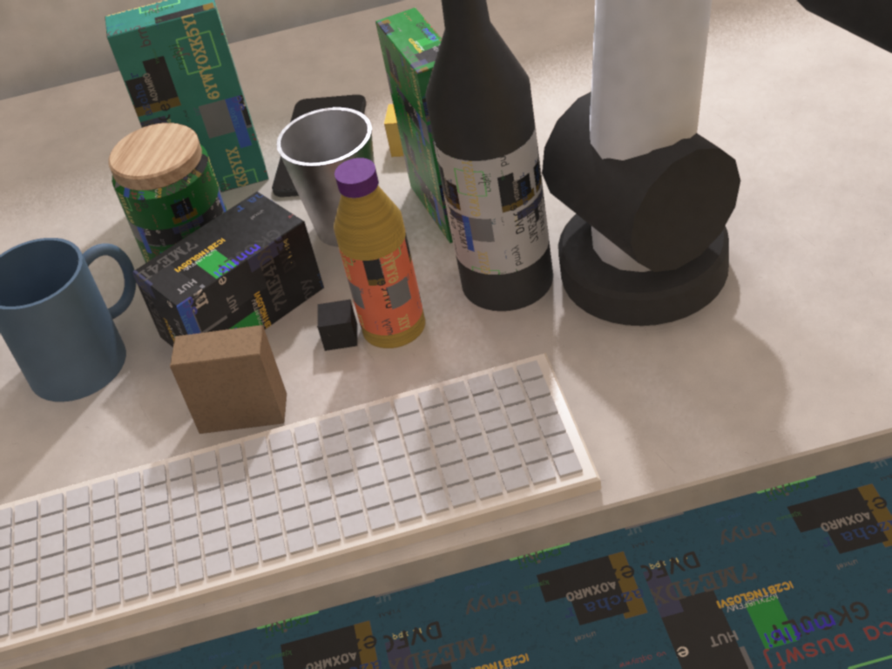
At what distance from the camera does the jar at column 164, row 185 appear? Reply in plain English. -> Close to 101.1 centimeters.
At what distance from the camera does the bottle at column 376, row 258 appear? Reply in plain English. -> Close to 92.5 centimeters.
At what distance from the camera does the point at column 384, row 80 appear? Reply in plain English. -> Close to 127.0 centimeters.
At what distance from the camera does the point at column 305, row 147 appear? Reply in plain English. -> Close to 108.0 centimeters.
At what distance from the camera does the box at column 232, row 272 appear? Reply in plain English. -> Close to 97.4 centimeters.
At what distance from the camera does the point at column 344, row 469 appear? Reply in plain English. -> Close to 88.6 centimeters.
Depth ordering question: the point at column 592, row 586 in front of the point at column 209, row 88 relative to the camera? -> No.
